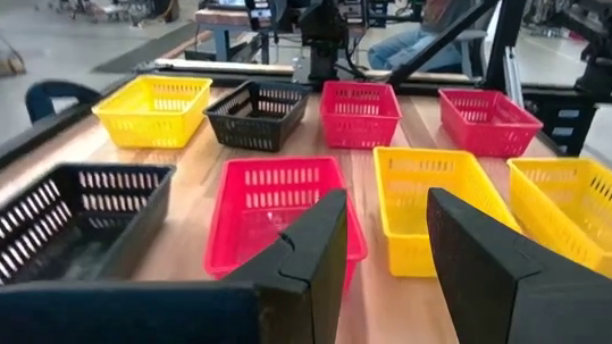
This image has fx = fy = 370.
Query: What's the distance from the claw tips to the black basket at <75, 228> (metres)? Reply in plain English.
Result: I'd put it at 0.361 m.
Query: Does the red basket at <491, 127> lie on the left-hand or right-hand side of the gripper? Reply in plain English.
Result: Looks like right.
Query: How far is it, along the gripper's heading, from the fingertips to the red basket at <491, 127> (metres)? Reply in plain English.
Result: Something like 0.391 m.
